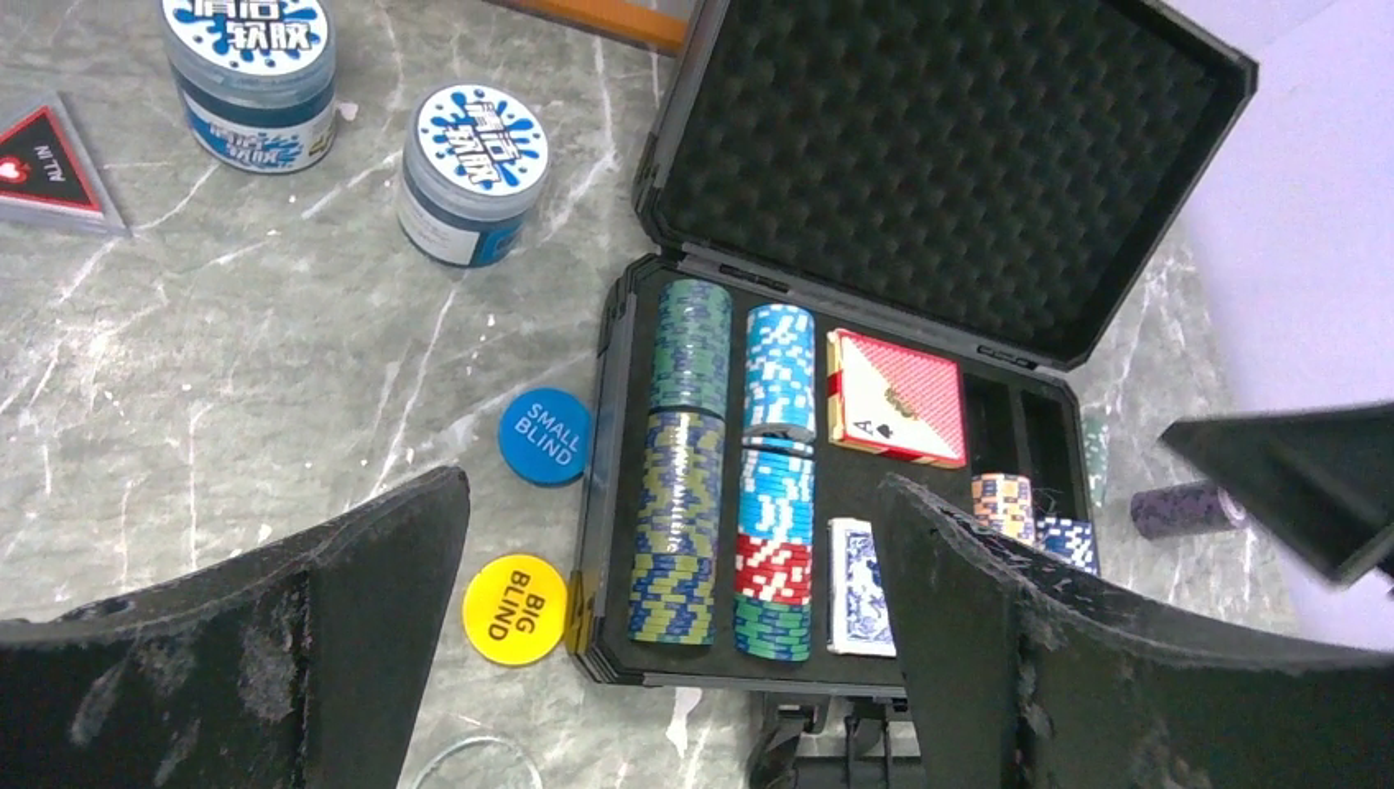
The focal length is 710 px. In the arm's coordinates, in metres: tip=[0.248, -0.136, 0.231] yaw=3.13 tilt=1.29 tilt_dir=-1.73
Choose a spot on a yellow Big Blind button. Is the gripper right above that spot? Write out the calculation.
Yellow Big Blind button: at (515, 595)
Going straight down, the gripper lands at: (466, 583)
Offset right in the picture ≈ 0.022 m
Offset up in the picture ≈ -0.005 m
Picture right, in the arm's axes = (cos(yaw), sin(yaw)) = (cos(3.13), sin(3.13)) = (-1.000, 0.012)
Picture up, in the arm's axes = (-sin(yaw), cos(yaw)) = (-0.012, -1.000)
Move = offset right * picture right + offset up * picture up = 0.022 * (-1.000, 0.012) + (-0.005) * (-0.012, -1.000) = (-0.022, 0.005) m
Target = tip + move = (0.248, -0.136) + (-0.022, 0.005) = (0.226, -0.131) m
Distance to move = sqrt((-0.022)^2 + 0.005^2) = 0.023 m
Lined up (within 0.02 m)? 0.023 >= 0.02, so no
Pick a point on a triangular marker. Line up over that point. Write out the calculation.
Triangular marker: at (55, 196)
Going straight down, the gripper lands at: (466, 583)
Offset right in the picture ≈ -0.190 m
Offset up in the picture ≈ 0.146 m
Picture right, in the arm's axes = (cos(yaw), sin(yaw)) = (cos(3.13), sin(3.13)) = (-1.000, 0.012)
Picture up, in the arm's axes = (-sin(yaw), cos(yaw)) = (-0.012, -1.000)
Move = offset right * picture right + offset up * picture up = -0.190 * (-1.000, 0.012) + 0.146 * (-0.012, -1.000) = (0.188, -0.148) m
Target = tip + move = (0.248, -0.136) + (0.188, -0.148) = (0.436, -0.284) m
Distance to move = sqrt(0.188^2 + (-0.148)^2) = 0.239 m
Lined up to begin with (within 0.02 m)? 0.239 >= 0.02, so no
